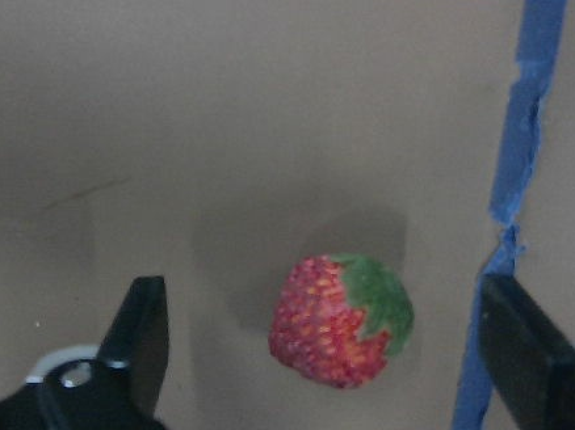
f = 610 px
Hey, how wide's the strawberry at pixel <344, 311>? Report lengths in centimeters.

about 3.1 centimeters

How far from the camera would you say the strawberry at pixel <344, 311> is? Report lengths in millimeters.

about 138 millimeters

